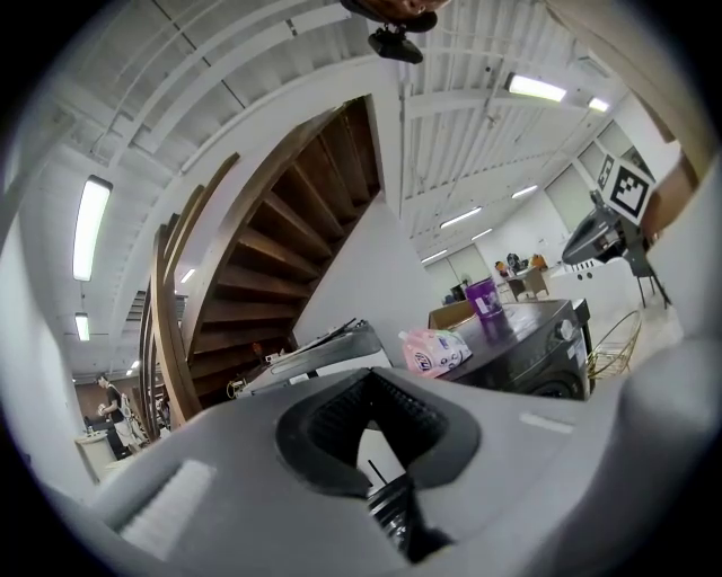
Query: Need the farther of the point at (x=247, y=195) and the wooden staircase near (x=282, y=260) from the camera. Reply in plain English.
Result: Of the point at (x=247, y=195) and the wooden staircase near (x=282, y=260), the one with the larger depth is the wooden staircase near (x=282, y=260).
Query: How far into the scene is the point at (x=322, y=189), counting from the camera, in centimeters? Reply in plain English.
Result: The z-distance from the camera to the point at (x=322, y=189) is 130.0cm.
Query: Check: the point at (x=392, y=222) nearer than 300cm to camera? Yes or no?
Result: Yes.
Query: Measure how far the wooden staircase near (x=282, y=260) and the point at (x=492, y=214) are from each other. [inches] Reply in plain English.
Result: The real-world distance between the wooden staircase near (x=282, y=260) and the point at (x=492, y=214) is approximately 215.4in.
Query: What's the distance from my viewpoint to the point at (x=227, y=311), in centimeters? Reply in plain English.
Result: From where the picture was taken, the point at (x=227, y=311) is about 100.4cm away.
